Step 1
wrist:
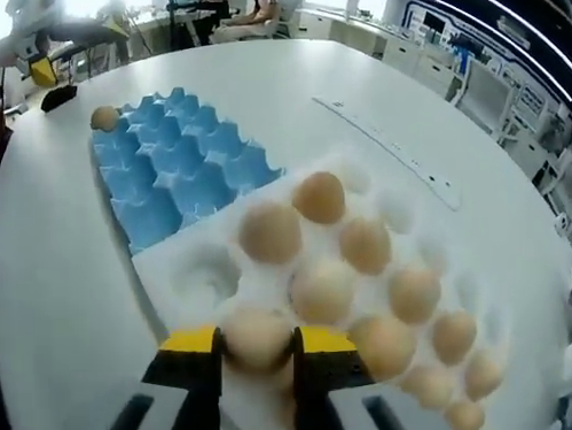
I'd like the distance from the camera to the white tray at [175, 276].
Roughly 136 millimeters

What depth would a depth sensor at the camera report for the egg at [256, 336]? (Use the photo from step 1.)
Roughly 101 millimeters

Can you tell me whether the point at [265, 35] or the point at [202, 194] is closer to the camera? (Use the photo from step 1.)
The point at [202, 194]

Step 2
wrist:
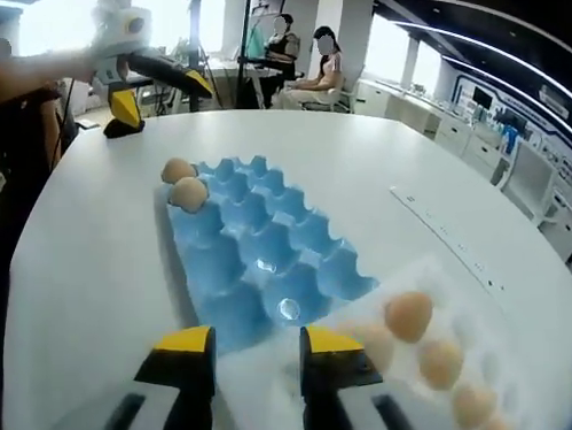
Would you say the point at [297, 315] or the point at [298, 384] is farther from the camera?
The point at [297, 315]

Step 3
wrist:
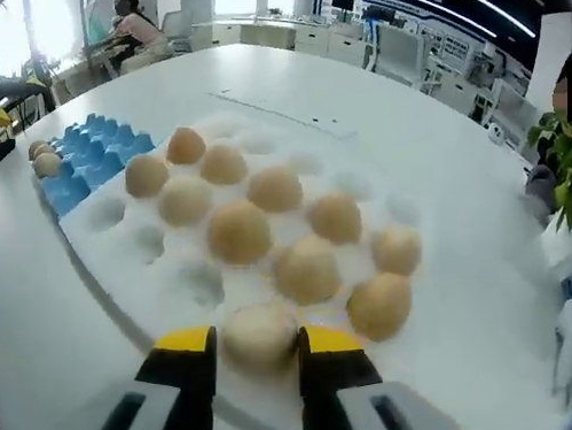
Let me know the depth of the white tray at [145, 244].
Roughly 150 millimeters

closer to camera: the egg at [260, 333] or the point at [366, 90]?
The egg at [260, 333]

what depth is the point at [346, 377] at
Roughly 64 millimeters

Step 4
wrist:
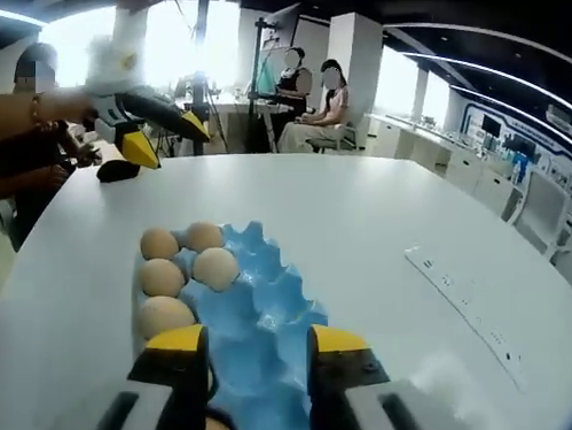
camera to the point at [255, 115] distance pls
Roughly 1957 millimeters

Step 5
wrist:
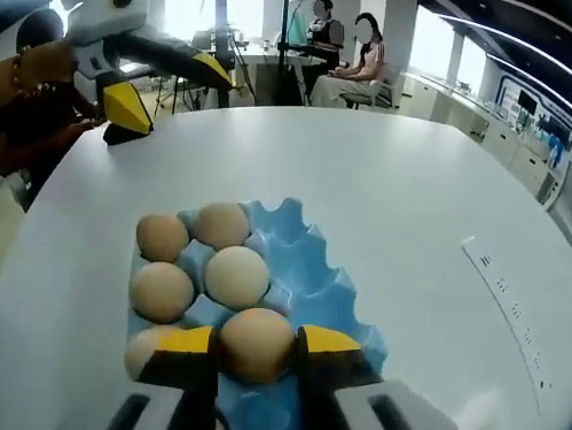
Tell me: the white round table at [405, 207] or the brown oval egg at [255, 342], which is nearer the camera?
The brown oval egg

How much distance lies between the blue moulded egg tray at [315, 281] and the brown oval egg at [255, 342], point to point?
Roughly 77 millimeters

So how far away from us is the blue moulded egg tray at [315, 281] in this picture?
Roughly 165 millimeters

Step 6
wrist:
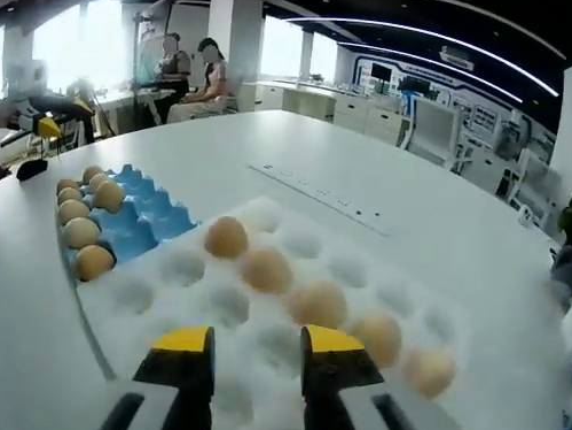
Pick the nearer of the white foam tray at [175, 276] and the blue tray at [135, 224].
The white foam tray

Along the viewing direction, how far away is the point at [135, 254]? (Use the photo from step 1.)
Roughly 137 millimeters

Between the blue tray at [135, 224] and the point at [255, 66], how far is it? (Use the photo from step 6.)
Roughly 4821 millimeters

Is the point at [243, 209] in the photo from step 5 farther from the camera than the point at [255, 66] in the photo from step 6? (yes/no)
No

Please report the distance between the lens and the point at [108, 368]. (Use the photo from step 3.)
Roughly 110 millimeters

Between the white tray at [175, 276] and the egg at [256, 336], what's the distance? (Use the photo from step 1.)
Roughly 69 millimeters

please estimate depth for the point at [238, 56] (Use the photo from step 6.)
Roughly 3617 millimeters

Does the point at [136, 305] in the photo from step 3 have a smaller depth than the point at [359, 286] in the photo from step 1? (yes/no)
Yes

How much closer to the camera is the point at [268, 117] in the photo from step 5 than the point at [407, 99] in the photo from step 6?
1566 millimeters

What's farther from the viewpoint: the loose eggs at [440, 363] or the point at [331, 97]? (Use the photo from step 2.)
The point at [331, 97]

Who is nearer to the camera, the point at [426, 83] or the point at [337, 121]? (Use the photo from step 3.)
The point at [337, 121]

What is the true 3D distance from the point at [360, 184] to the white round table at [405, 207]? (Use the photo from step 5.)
Roughly 68 millimeters

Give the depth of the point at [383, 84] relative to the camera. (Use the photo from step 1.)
Roughly 542 millimeters

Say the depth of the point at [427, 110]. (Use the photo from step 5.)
Roughly 2336 millimeters

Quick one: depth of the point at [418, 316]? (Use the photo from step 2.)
Roughly 146 millimeters

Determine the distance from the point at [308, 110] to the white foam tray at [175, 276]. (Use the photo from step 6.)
Roughly 3708 millimeters

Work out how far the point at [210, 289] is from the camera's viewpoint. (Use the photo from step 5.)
Roughly 131 millimeters

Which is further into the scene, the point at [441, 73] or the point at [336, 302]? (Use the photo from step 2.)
The point at [441, 73]

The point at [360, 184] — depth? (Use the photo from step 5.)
Roughly 312 millimeters

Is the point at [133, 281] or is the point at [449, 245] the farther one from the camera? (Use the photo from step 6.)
The point at [449, 245]

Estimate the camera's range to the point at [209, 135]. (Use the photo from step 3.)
Roughly 250 millimeters

